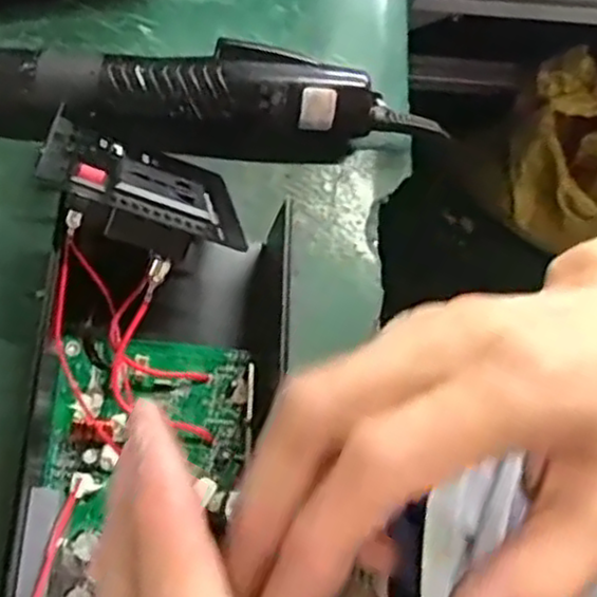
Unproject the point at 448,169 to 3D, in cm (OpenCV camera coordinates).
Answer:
(23.2, -21.1, 118.1)

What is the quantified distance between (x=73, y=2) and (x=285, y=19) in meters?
0.12

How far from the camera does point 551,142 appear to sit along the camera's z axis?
105.0 cm

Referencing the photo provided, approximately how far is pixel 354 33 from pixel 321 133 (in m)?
0.08

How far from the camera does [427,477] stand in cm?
18.5

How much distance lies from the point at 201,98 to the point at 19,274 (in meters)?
0.12

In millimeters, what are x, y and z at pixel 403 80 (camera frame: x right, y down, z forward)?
(58, -124, 407)

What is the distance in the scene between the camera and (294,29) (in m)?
0.40

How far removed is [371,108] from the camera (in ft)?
1.20

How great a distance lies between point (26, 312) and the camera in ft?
1.10

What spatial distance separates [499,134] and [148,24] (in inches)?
33.87

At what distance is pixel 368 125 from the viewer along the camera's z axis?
14.57 inches

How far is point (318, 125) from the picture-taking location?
1.177ft

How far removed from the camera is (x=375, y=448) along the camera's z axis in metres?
0.19

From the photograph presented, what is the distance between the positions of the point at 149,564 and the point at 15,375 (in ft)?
0.66

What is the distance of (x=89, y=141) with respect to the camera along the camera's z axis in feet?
1.05

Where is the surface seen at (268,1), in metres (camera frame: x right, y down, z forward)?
(-0.017, -0.170, 0.397)
